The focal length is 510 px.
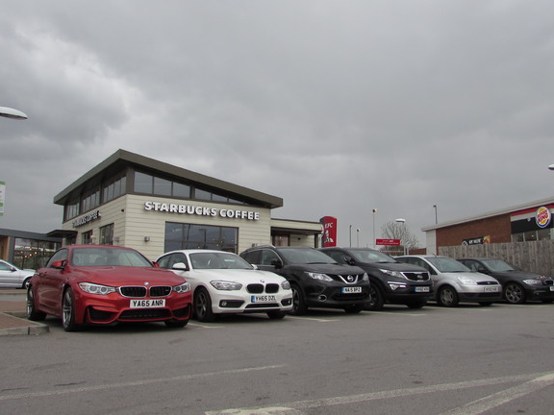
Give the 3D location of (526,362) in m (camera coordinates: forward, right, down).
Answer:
(5.72, 2.80, 1.74)

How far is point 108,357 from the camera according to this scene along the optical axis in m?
5.91

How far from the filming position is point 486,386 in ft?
15.1

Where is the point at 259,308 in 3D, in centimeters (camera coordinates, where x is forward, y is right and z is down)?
(945, -33, 190)

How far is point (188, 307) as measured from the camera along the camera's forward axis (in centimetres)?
843

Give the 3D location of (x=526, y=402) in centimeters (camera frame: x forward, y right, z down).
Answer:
(412, 201, 158)

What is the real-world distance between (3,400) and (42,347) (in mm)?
2608

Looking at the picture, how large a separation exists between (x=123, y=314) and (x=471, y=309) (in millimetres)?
9500

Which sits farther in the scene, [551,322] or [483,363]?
[551,322]

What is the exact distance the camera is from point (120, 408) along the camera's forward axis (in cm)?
390

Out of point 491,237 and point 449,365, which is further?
point 491,237

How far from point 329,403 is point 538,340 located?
186 inches

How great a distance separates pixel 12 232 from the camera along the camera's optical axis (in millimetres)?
34627

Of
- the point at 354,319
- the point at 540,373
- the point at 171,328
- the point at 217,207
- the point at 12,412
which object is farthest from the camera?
the point at 217,207

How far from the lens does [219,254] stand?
35.7ft

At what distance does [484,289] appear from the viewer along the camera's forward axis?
14.2 m

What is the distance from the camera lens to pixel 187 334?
7.85m

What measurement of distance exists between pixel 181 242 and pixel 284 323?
55.3 ft

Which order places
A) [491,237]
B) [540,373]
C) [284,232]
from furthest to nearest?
[491,237] → [284,232] → [540,373]

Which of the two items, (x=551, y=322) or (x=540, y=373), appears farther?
(x=551, y=322)

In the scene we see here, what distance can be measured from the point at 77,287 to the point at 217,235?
19406mm

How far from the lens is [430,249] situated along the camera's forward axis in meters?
49.0

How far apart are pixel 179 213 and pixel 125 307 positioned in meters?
18.3
